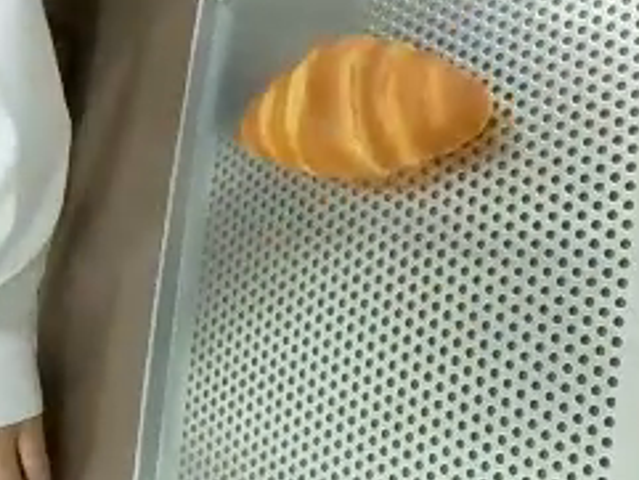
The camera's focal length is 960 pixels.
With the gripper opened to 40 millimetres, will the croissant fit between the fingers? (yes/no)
no

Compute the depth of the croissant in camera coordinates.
423 millimetres

